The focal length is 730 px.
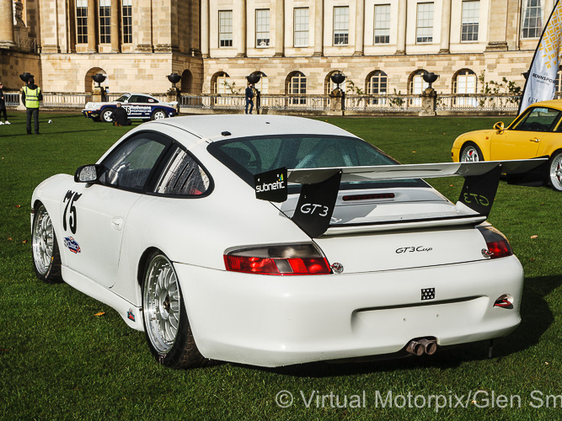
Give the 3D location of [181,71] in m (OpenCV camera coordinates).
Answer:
(-7.69, -10.72, 56.37)

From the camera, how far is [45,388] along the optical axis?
12.9ft

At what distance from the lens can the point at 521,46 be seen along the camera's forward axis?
50759mm

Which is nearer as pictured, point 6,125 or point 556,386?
point 556,386

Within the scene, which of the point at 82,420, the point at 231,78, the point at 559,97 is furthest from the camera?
the point at 231,78

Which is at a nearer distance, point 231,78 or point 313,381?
point 313,381

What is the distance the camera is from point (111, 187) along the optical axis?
17.0ft

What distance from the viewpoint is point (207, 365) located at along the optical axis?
4.21m

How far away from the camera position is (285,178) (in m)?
3.55

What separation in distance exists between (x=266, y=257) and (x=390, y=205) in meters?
0.88

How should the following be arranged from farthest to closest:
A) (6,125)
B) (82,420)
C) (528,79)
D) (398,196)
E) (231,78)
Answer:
(231,78)
(6,125)
(528,79)
(398,196)
(82,420)

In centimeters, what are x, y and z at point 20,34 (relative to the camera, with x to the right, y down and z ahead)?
(-2073, -1399, 5802)

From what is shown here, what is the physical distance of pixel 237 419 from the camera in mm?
3572

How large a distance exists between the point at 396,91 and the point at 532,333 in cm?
5178

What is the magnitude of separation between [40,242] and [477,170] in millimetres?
3901

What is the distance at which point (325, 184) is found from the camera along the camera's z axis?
365cm

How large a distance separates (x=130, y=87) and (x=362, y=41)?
18.3 meters

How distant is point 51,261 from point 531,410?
3.97 metres

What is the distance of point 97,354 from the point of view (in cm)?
449

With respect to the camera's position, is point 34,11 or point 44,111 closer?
point 44,111

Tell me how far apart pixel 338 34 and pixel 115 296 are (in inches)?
2159

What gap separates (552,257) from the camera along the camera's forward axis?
7.36 m

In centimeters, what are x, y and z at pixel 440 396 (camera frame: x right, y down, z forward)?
(85, 99, 389)
